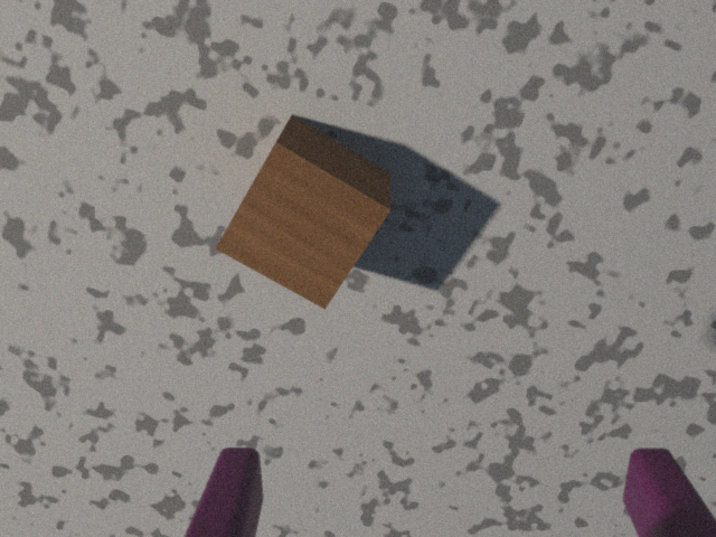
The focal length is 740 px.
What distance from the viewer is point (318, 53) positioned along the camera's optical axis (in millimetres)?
219

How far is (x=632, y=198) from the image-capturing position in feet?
0.765

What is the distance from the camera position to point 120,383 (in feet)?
0.879

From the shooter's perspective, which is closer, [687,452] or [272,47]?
[272,47]

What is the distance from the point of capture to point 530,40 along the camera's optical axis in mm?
216

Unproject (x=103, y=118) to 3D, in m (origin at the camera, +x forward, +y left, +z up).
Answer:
(0.230, 0.078, 0.046)

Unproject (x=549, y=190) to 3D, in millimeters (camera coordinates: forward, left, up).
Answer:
(233, -60, 24)

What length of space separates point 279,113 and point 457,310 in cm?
8.8

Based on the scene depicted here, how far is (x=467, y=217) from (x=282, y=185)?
68 mm

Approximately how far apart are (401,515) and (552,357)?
8.7 centimetres

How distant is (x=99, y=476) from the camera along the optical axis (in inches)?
11.21

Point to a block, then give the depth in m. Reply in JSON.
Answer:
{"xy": [308, 213], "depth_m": 0.202}

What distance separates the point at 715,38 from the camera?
0.700 ft

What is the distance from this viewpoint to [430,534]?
0.290 m

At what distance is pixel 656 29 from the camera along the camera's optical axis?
213 millimetres
